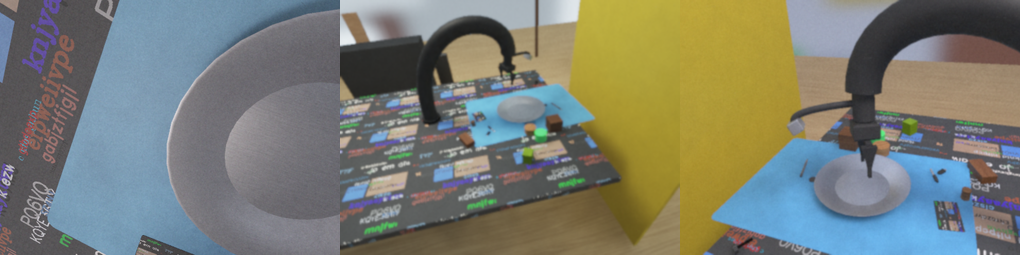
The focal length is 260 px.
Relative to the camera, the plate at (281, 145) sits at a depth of 23 cm.
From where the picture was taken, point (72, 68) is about 25 cm away.
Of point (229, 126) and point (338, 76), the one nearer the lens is point (338, 76).
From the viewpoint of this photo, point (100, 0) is 21 cm away.
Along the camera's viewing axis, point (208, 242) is 31 cm out.
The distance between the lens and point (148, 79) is 23 cm.
